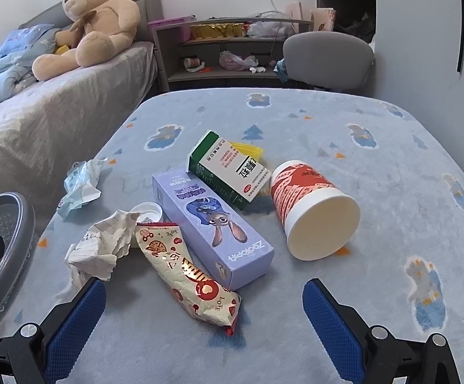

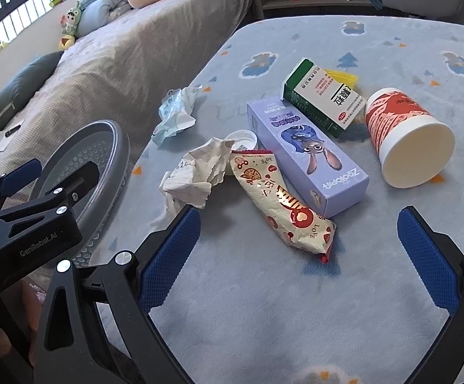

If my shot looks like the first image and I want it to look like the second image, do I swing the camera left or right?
left
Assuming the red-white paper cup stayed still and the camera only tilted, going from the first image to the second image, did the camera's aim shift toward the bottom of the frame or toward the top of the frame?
toward the bottom of the frame
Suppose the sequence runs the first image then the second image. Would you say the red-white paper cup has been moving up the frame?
yes
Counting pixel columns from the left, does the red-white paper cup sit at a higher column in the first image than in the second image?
no
